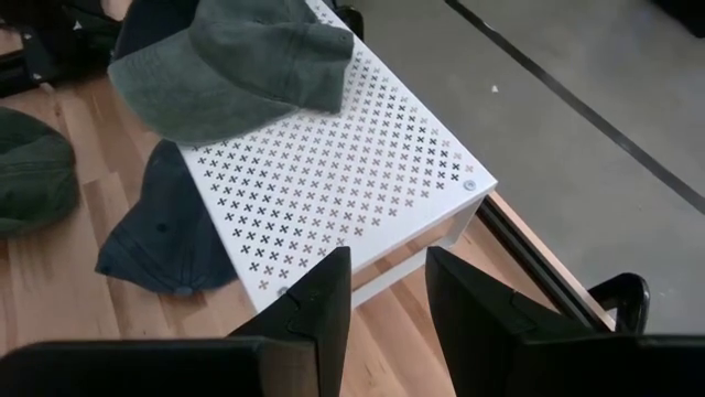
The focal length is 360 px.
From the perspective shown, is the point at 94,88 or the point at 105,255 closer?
the point at 105,255

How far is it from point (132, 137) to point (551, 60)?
1995 millimetres

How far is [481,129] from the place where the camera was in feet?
5.256

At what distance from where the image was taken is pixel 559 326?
60 millimetres

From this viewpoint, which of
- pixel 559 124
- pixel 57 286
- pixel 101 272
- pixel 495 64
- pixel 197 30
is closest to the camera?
pixel 197 30

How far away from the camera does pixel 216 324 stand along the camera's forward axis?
36.9 cm

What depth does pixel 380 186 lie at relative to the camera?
296 mm

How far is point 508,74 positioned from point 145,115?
6.064 ft

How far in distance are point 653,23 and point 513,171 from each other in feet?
4.783

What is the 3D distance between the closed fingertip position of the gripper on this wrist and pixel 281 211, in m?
0.189

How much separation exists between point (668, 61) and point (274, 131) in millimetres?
2382

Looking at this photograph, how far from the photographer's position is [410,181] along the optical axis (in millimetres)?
300

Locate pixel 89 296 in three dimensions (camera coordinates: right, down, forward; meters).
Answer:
(-0.291, 0.105, 0.382)

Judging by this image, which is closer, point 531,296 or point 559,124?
point 531,296

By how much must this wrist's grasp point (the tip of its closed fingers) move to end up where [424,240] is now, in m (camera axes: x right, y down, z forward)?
(0.066, 0.031, 0.310)

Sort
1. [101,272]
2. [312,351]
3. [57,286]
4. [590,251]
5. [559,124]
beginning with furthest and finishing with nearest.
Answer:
[559,124]
[590,251]
[57,286]
[101,272]
[312,351]

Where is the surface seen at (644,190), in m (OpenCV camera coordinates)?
(1.172, -0.035, 1.448)

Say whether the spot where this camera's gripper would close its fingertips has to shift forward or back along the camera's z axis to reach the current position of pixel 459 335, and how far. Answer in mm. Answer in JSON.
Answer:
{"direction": "back", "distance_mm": 30}

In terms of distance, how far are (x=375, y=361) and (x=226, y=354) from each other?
35.2 cm

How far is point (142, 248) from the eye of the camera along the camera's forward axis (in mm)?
351

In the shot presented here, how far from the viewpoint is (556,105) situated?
1687 mm

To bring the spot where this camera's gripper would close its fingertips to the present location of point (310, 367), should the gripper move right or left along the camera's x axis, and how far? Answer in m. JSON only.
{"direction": "left", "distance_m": 0.018}

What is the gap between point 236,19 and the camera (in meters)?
0.323

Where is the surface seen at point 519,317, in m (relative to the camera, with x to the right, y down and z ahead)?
(0.029, 0.021, 0.063)

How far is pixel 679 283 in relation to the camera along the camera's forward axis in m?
1.252

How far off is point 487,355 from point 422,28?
2163 millimetres

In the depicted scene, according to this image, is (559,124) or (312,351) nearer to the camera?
(312,351)
